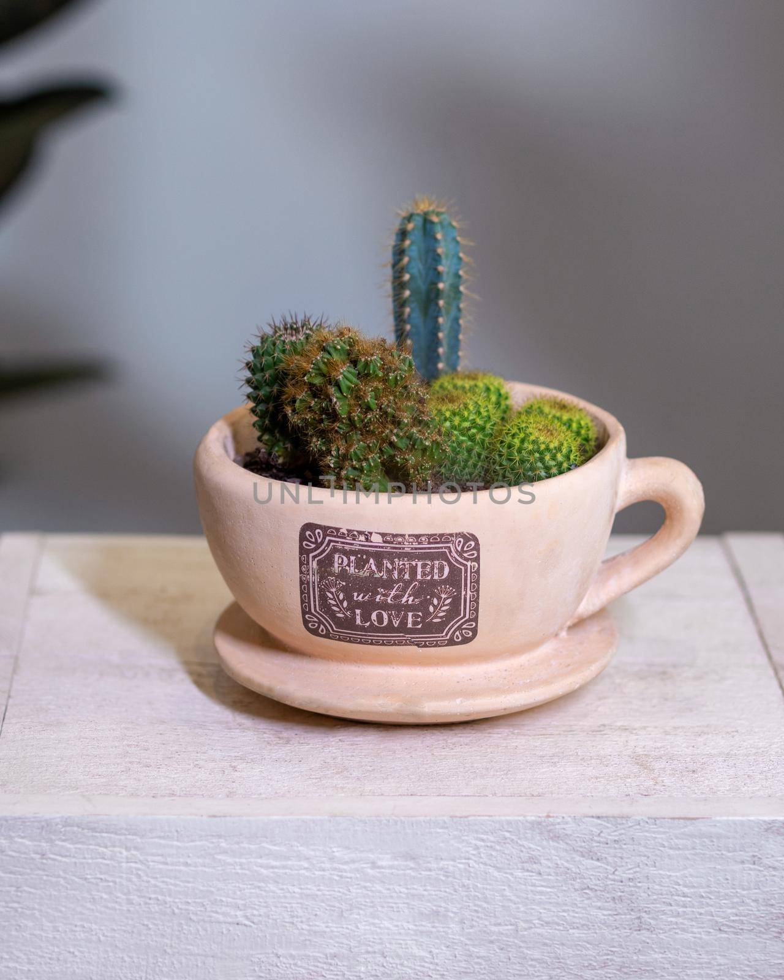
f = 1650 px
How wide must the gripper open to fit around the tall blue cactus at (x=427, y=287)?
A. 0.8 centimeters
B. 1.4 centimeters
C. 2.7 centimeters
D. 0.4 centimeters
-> C. 2.7 centimeters
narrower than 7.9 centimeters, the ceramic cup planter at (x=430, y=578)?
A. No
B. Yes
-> A. No
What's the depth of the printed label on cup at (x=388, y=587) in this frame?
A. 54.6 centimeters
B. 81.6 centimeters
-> A. 54.6 centimeters
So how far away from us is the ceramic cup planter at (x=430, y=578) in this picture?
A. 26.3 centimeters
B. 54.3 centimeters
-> B. 54.3 centimeters
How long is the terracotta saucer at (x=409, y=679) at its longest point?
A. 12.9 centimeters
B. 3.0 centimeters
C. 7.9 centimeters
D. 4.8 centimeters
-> A. 12.9 centimeters
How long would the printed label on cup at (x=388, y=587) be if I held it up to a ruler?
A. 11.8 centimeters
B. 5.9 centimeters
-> B. 5.9 centimeters
